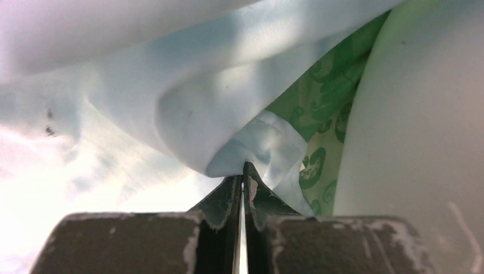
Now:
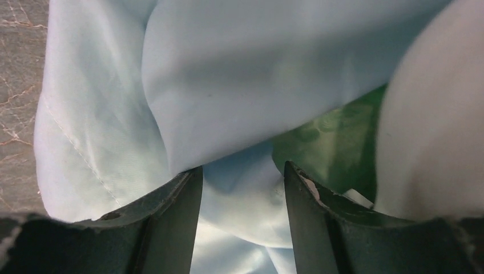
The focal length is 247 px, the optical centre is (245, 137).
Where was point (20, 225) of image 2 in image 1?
on the gripper
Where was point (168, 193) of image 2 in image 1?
on the gripper
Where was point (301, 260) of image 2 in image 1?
on the gripper
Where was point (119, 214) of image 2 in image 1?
on the gripper
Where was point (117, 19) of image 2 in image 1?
out of view
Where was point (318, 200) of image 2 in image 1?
on the gripper
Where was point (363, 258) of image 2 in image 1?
on the gripper
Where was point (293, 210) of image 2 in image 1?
on the gripper
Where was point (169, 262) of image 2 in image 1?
on the gripper
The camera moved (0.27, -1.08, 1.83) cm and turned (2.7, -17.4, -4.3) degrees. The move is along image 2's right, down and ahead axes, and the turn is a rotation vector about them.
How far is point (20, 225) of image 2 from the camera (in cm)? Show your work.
Same point in image 1: it moves with the camera, so can't triangulate
Depth by eye ≈ 3.4 cm
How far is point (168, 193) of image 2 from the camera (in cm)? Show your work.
Same point in image 1: it moves with the camera, so can't triangulate
Depth by eye ≈ 9.7 cm
